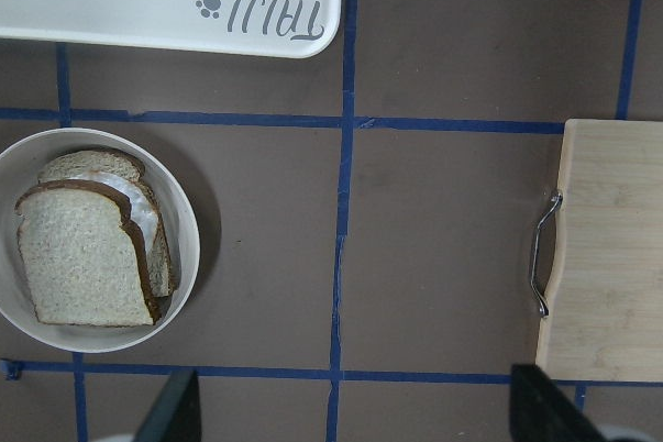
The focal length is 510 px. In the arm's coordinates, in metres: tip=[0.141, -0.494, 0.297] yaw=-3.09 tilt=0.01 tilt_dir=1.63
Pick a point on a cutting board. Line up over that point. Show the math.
Cutting board: at (600, 332)
Spot straight below the gripper: (327, 218)
Error right in the image ≈ 0.246 m
Error up in the image ≈ -0.108 m
Image right, in the arm's axes = (cos(yaw), sin(yaw)) = (cos(-3.09), sin(-3.09)) = (-0.999, -0.052)
Image up, in the arm's axes = (-sin(yaw), cos(yaw)) = (0.052, -0.999)
Move = error right × image right + error up × image up = 0.246 × (-0.999, -0.052) + (-0.108) × (0.052, -0.999) = (-0.251, 0.095) m
Goal = tip + move = (0.141, -0.494) + (-0.251, 0.095) = (-0.110, -0.399) m
Length of the move = √((-0.251)² + 0.095²) = 0.268 m
Lined up to begin with (within 0.02 m)? 0.268 ≥ 0.02, so no
